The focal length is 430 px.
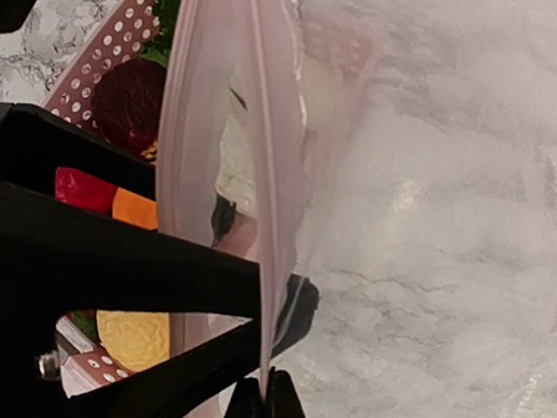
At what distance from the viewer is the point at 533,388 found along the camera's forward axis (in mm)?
264

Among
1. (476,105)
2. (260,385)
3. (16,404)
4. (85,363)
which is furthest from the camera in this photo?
(476,105)

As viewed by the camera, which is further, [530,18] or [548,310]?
[530,18]

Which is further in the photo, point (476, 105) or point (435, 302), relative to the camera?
point (476, 105)

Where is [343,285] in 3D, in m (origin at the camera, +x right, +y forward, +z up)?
(0.048, 0.308, -0.056)

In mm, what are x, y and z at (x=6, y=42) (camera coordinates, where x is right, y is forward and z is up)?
(-343, 437, 206)

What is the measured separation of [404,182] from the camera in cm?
31.6

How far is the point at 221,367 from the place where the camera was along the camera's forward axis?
9.0 centimetres

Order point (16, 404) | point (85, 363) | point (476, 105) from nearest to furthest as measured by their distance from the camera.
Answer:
1. point (16, 404)
2. point (85, 363)
3. point (476, 105)

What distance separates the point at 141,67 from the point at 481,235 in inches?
11.32

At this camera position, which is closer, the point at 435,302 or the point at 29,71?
the point at 435,302

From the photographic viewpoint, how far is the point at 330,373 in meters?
0.295

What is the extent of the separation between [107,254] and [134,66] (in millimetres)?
282

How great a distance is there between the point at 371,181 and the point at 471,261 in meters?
0.098

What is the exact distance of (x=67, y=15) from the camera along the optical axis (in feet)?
1.390

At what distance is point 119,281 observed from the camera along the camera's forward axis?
2.52 inches

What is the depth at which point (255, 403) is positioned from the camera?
85mm

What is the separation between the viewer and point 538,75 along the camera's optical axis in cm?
31.3

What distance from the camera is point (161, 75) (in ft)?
1.015

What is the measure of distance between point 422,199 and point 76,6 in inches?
16.85

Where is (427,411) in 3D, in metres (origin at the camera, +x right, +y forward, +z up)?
(0.109, 0.277, -0.147)

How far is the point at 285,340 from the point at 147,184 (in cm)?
6.8

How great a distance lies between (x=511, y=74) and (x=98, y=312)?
1.219 ft
